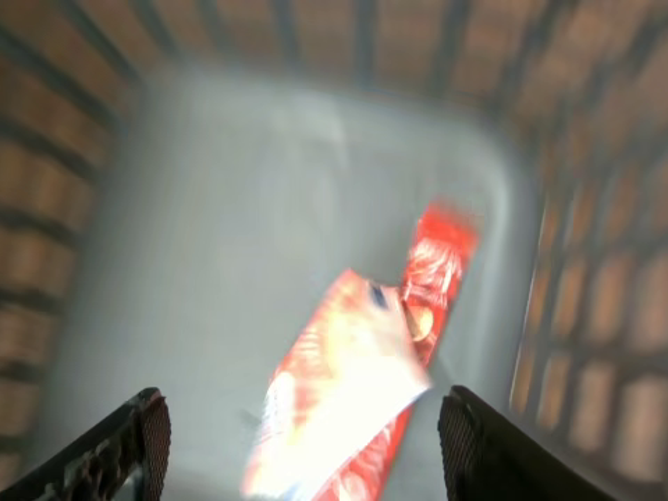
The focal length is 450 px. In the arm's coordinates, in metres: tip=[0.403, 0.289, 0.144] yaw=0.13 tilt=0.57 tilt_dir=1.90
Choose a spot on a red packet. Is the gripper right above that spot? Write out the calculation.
Red packet: at (443, 244)
Spot straight below the gripper: (337, 347)
Error right in the image ≈ 0.051 m
Error up in the image ≈ 0.051 m
Image right, in the arm's axes = (cos(yaw), sin(yaw)) = (cos(0.13), sin(0.13)) = (0.992, 0.130)
Image up, in the arm's axes = (-sin(yaw), cos(yaw)) = (-0.130, 0.992)
Move = error right × image right + error up × image up = 0.051 × (0.992, 0.130) + 0.051 × (-0.130, 0.992) = (0.044, 0.057) m
Target = tip + move = (0.403, 0.289) + (0.044, 0.057) = (0.447, 0.346) m
Length of the move = √(0.044² + 0.057²) = 0.072 m
Lined up (within 0.02 m)? 0.072 ≥ 0.02, so no
